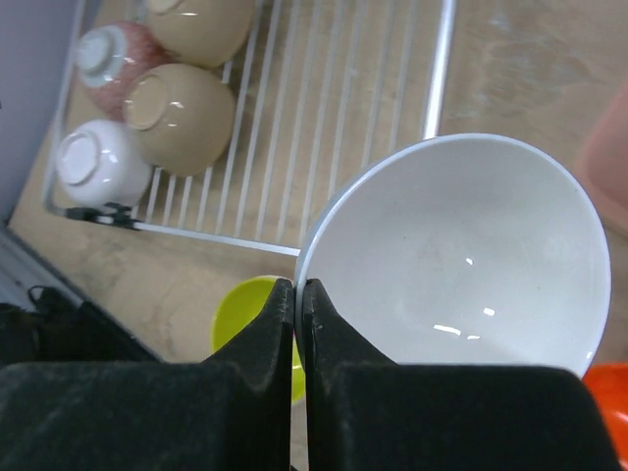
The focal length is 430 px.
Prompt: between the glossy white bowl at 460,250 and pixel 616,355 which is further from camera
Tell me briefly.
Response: Farther: pixel 616,355

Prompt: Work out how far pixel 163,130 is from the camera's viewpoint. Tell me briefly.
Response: The depth is 39.3 centimetres.

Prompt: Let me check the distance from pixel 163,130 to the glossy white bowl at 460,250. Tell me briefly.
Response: approx 31.4 centimetres

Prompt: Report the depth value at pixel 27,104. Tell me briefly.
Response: Approximately 62.5 centimetres.

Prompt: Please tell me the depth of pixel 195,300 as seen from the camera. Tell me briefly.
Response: It's roughly 48.1 centimetres from the lens.

